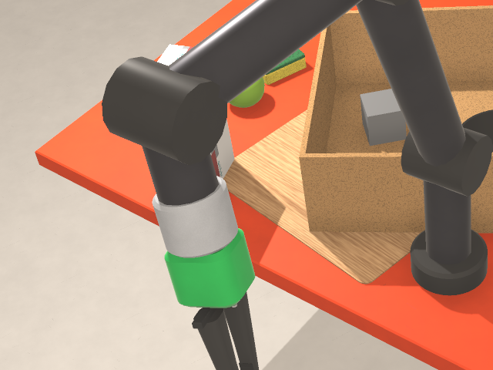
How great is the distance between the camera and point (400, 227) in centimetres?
127.1

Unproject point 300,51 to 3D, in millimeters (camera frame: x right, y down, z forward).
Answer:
(79, -194, 1543)

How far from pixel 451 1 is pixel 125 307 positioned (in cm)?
99.5

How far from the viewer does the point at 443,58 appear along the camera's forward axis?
4.761 ft

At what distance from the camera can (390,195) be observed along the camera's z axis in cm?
123.8

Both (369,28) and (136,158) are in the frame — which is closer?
(369,28)

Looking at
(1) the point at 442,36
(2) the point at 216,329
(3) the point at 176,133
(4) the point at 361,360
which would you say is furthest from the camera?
(4) the point at 361,360

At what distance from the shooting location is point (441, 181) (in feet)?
3.575

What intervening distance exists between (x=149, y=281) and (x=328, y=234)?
105.5cm

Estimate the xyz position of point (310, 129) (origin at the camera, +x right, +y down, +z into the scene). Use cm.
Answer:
(7.5, -6.5, 125.8)

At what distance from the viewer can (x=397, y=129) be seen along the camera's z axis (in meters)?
1.384

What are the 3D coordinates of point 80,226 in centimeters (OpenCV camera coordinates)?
(-38.2, 9.5, 245.2)

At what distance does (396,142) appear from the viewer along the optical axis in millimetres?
1395

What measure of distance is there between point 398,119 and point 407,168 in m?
0.273

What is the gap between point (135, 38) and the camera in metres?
3.004

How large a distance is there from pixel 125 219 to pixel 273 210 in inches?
45.54

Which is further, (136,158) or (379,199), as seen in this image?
(136,158)

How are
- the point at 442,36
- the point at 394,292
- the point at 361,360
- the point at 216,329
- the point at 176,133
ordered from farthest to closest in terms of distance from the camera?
the point at 361,360 → the point at 442,36 → the point at 394,292 → the point at 216,329 → the point at 176,133

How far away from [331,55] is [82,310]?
102.4 cm

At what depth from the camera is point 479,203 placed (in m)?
1.226

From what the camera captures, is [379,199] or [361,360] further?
[361,360]

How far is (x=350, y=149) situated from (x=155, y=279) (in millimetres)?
985

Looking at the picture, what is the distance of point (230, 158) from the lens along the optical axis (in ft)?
4.615
